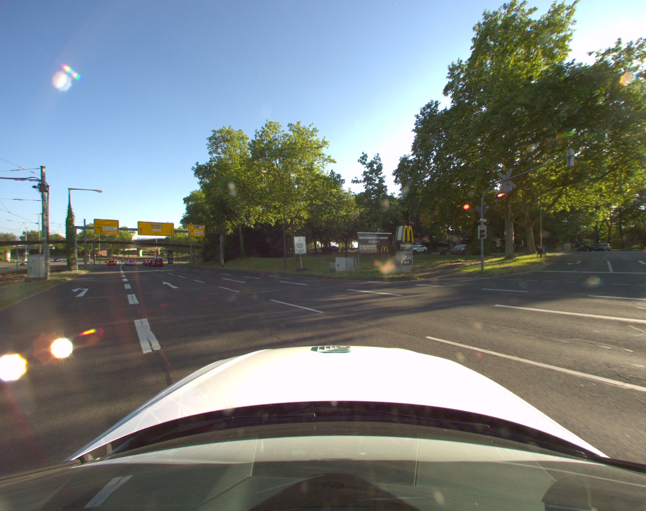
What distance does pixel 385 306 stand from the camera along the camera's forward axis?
23.8 ft

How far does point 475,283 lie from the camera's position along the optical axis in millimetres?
11719

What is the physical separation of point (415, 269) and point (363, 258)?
19.2 meters

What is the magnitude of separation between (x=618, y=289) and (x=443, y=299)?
6.57 meters

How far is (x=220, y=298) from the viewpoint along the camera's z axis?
9583 mm

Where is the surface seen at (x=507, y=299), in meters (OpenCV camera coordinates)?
(5.64, 1.41, 7.57)

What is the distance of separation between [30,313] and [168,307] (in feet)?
12.6

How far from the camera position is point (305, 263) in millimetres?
28429

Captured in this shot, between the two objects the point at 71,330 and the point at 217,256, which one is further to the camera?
the point at 217,256

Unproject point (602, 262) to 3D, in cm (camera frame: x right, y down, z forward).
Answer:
(2160, 63, 1898)

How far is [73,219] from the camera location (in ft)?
95.7

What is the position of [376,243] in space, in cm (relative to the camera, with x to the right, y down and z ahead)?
(368, -77, 1809)

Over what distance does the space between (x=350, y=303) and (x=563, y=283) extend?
1010 cm

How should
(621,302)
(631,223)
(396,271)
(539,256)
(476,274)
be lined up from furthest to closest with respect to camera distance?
(631,223) → (539,256) → (396,271) → (476,274) → (621,302)

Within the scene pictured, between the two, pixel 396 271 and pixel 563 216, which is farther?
pixel 563 216

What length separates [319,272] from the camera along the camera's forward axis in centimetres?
1975

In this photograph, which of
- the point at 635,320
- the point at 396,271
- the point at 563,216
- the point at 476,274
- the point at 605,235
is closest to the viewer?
the point at 635,320

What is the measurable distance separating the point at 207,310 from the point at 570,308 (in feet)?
32.4

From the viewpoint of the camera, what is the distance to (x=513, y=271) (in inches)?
601

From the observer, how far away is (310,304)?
7808 millimetres

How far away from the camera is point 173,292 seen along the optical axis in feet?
37.3

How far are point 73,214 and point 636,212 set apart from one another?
106640 mm
